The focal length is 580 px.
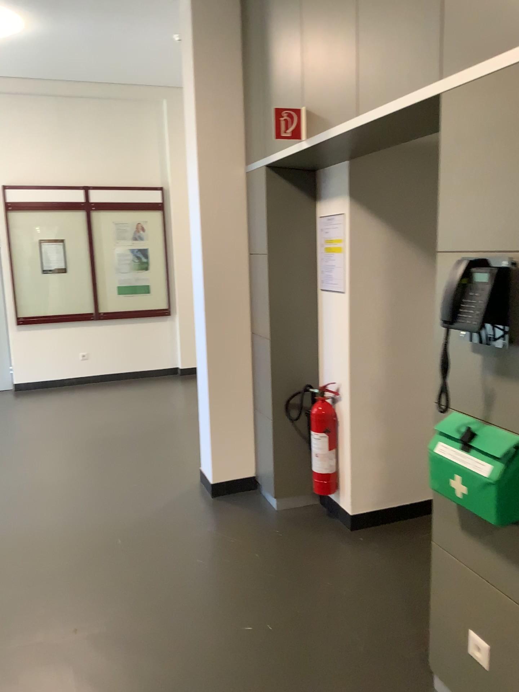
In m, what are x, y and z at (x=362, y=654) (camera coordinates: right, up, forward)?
(0.42, -1.27, 2.31)

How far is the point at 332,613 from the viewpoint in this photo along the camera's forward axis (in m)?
2.56

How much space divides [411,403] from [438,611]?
144cm

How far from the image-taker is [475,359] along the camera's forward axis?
1.73 metres

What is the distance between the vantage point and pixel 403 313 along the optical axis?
3.22 m

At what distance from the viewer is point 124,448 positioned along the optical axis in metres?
4.71

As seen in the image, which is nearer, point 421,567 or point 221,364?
point 421,567

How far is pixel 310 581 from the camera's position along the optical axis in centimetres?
281

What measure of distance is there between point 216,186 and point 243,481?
192cm

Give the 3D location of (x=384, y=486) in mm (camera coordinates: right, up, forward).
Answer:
(732, -864, 3354)

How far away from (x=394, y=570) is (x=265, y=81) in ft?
8.83

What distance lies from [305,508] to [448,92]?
2.57m

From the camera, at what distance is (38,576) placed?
291 centimetres

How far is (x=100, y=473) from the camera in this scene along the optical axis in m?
4.20

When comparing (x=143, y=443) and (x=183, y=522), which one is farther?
(x=143, y=443)

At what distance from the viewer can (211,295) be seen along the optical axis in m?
3.73

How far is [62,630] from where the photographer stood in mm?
2486

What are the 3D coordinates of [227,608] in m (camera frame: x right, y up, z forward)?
(-0.14, -1.23, 2.61)

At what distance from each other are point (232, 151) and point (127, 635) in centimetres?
267

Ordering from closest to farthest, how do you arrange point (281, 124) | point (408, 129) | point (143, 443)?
point (408, 129) < point (281, 124) < point (143, 443)

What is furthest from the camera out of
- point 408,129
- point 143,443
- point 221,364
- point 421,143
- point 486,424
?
point 143,443

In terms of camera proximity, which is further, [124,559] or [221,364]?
[221,364]

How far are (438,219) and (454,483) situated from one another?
2.67ft
